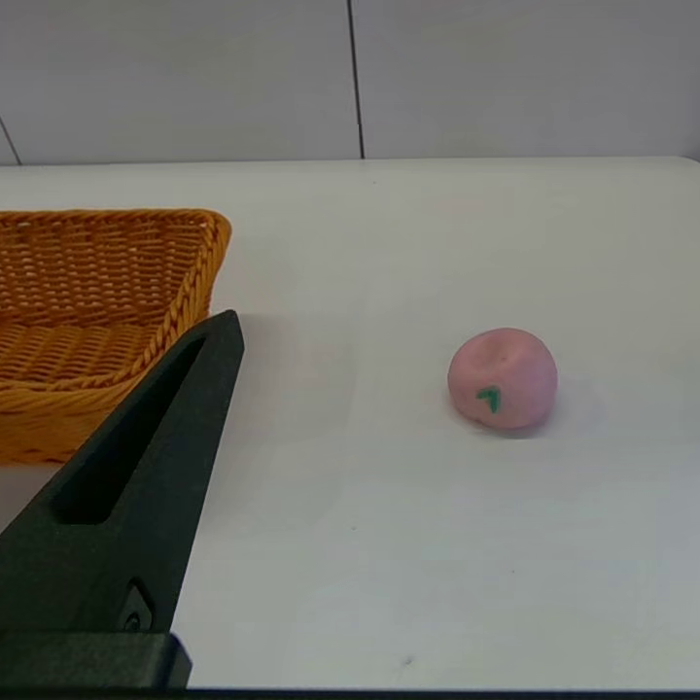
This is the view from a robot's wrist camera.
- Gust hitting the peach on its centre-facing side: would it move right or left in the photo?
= right
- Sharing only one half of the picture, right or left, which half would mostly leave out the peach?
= left
